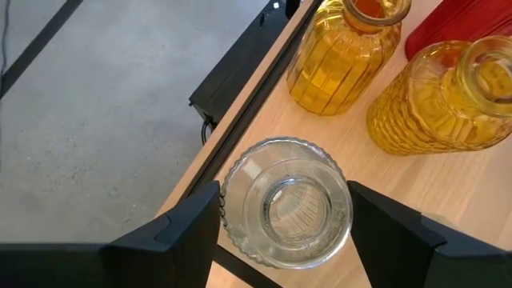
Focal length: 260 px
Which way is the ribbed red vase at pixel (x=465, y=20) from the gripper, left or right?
right

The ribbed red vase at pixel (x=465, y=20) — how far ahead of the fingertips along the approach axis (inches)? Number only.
4.4

